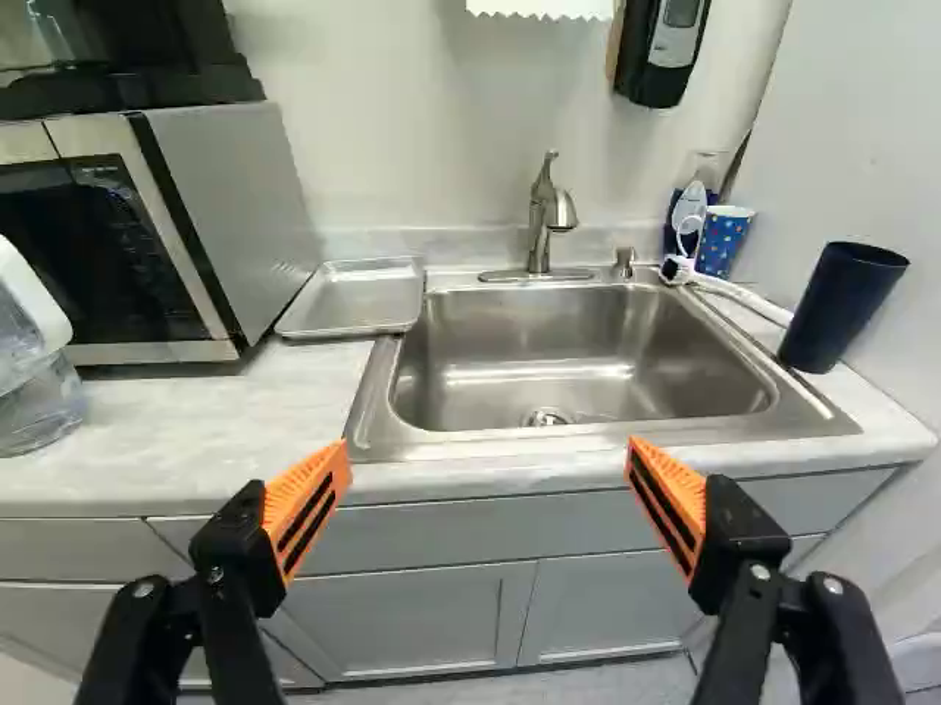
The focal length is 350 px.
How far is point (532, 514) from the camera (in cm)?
41.8
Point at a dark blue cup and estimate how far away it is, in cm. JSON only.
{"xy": [841, 304], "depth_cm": 43.9}
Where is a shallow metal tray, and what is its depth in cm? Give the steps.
Position in the image: (353, 298)
Endpoints: (293, 301), (422, 295)
Size in the image = sqrt((422 - 293)**2 + (301 - 295)**2) = 129 px
Physical size ~ 23.7 cm
Depth = focal length * physical size / size in the image = 350 * 23.7 / 129 = 64.3 cm
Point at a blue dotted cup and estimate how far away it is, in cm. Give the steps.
Position in the image: (722, 240)
Endpoints: (702, 235), (741, 244)
Size in the image = sqrt((741 - 702)**2 + (244 - 235)**2) = 40 px
Physical size ~ 7.5 cm
Depth = focal length * physical size / size in the image = 350 * 7.5 / 40 = 65.6 cm
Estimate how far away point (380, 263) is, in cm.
80.6
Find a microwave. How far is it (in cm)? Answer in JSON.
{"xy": [206, 221], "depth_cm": 41.8}
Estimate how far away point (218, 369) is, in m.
0.52
